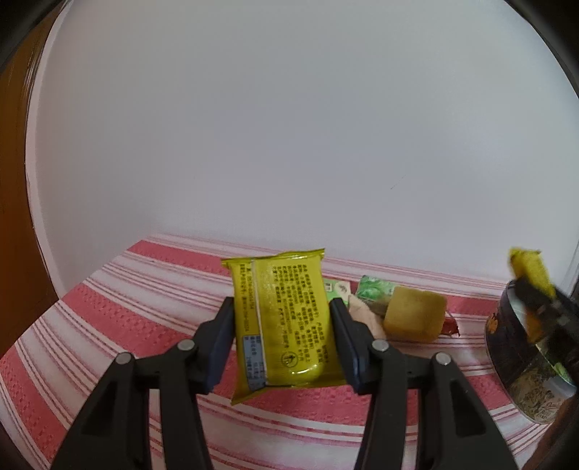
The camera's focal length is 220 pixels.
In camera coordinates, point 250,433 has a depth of 12 centimeters.
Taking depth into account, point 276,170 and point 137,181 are 32 centimeters apart.
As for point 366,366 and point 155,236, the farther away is point 155,236.
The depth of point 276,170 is 35 centimeters.
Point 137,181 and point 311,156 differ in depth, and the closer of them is point 311,156.
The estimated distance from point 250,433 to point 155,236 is 41 centimeters.
